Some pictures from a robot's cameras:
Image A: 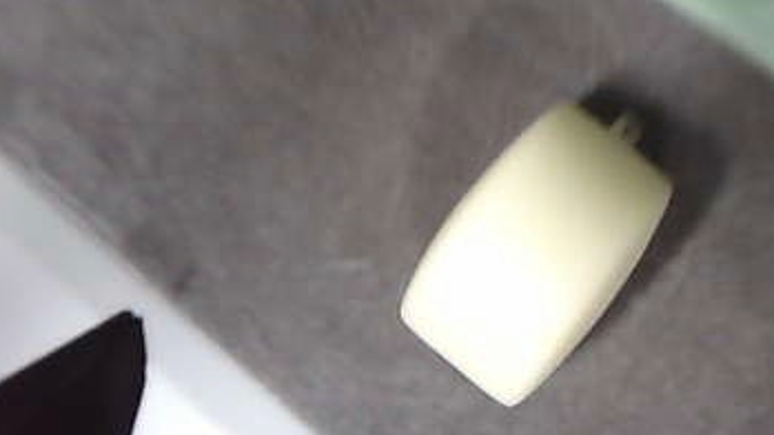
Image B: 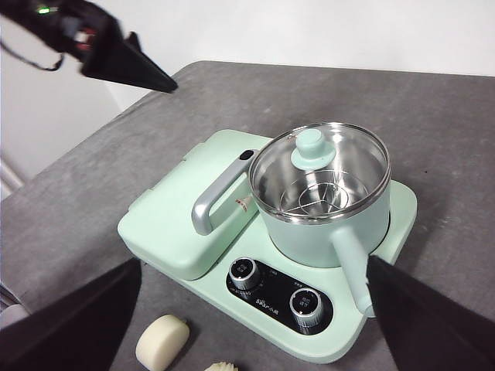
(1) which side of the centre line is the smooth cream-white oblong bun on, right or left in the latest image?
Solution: Left.
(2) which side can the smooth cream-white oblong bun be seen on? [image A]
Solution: Right.
